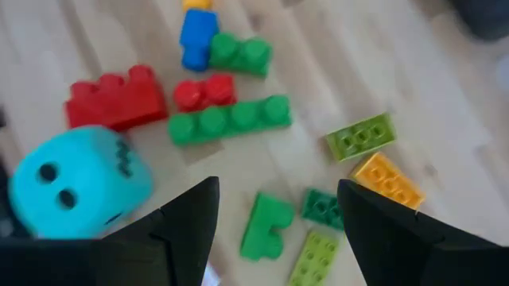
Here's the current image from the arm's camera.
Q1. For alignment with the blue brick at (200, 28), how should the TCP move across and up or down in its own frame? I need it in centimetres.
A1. Go 6.7 cm to the left and 7.5 cm up.

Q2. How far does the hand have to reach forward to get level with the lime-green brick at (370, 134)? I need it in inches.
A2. 5.9 in or so.

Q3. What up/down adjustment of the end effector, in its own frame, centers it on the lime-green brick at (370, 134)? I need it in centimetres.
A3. It's 2.6 cm down in the gripper's frame.

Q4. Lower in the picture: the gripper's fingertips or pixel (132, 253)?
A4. Pixel (132, 253) is lower in the picture.

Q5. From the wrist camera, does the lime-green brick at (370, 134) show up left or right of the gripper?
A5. Pretty sure it's right.

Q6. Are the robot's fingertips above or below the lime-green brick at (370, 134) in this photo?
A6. In the photo, the robot's fingertips are below the lime-green brick at (370, 134).

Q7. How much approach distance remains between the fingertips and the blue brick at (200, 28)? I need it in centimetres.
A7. About 19.2 cm along the axis.

